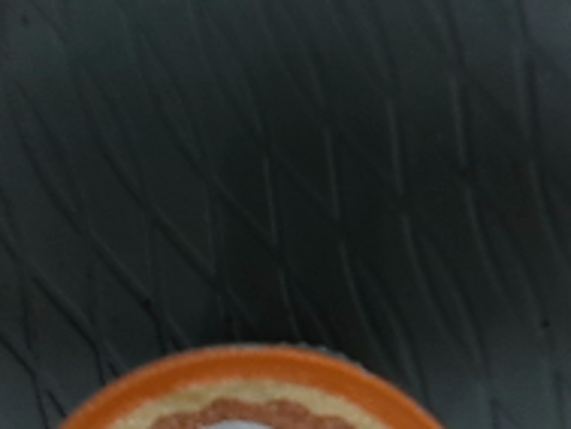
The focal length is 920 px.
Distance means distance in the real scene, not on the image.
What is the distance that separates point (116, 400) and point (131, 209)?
0.049 meters

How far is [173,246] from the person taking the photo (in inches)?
5.43

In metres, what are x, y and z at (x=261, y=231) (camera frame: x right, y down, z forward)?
(-0.004, 0.002, 0.137)

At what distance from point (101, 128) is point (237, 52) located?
2.3cm

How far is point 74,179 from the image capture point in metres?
0.139

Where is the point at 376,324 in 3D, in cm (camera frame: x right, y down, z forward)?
(1.3, 1.6, 13.5)

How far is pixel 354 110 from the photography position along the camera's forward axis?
13.5cm

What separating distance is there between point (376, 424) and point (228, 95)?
62mm

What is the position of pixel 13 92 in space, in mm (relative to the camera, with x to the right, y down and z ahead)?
(-40, -18, 139)

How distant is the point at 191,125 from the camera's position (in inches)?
5.40

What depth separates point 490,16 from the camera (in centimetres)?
13.2

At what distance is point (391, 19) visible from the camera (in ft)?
0.438

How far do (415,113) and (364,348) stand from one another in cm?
3.5

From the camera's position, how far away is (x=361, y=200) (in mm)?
135

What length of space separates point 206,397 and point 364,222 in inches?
1.95

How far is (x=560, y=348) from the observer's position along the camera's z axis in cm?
13.3

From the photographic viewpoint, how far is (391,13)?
13.3 cm
